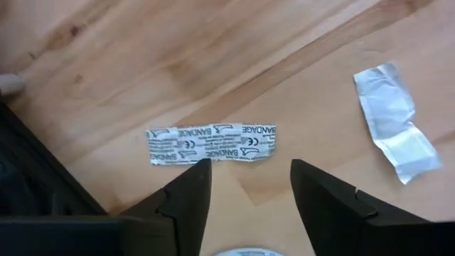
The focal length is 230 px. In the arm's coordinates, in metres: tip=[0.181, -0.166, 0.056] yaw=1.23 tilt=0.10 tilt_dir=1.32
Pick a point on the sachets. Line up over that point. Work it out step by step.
Sachets: pixel (212, 143)
Going straight down, the gripper lands at: (236, 132)
Error right in the image ≈ -0.016 m
Error up in the image ≈ -0.008 m
Image right, in the arm's axes = (cos(yaw), sin(yaw)) = (cos(1.23), sin(1.23)) = (0.334, 0.942)
Image up, in the arm's axes = (-sin(yaw), cos(yaw)) = (-0.942, 0.334)
Move = error right × image right + error up × image up = -0.016 × (0.334, 0.942) + (-0.008) × (-0.942, 0.334) = (0.002, -0.018) m
Goal = tip + move = (0.181, -0.166) + (0.002, -0.018) = (0.183, -0.184) m
Length of the move = √(0.002² + (-0.018)²) = 0.018 m
Lined up already (within 0.02 m)? 0.018 < 0.02, so yes
